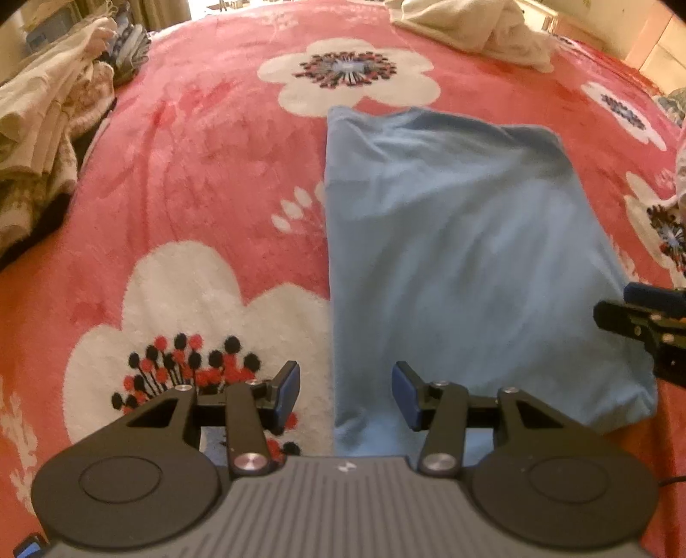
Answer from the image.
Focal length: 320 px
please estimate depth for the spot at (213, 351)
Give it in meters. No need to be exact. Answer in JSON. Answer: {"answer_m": 0.18}
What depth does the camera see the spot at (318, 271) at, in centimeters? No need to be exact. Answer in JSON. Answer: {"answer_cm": 20}
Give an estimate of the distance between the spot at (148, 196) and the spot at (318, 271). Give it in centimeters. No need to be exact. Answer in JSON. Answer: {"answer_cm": 17}
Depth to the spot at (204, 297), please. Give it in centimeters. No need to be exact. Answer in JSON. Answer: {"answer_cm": 19}
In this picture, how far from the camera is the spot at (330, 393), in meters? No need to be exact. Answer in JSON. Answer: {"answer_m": 0.17}
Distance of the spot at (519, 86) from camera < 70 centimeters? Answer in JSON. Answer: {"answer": true}
